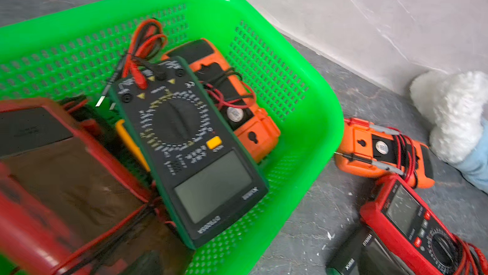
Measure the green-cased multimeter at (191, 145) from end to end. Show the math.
Physical size ≈ 15.7 cm
Opposite edges: (153, 69), (231, 224)
Size in the image = sqrt((231 - 153)^2 + (224 - 69)^2) = 174 px
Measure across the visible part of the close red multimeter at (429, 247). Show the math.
Physical size ≈ 7.8 cm
Opposite edges: (409, 268), (448, 229)
Size in the image = sqrt((448 - 409)^2 + (268 - 229)^2) = 55 px
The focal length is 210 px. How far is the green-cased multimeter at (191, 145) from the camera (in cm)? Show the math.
Depth = focal length * physical size / size in the image = 210 * 15.7 / 174 = 18.9 cm
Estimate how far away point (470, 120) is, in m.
0.35
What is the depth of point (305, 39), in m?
0.47
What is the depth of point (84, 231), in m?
0.14
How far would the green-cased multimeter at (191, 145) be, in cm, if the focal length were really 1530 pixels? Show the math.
Depth = focal length * physical size / size in the image = 1530 * 15.7 / 174 = 138.1 cm
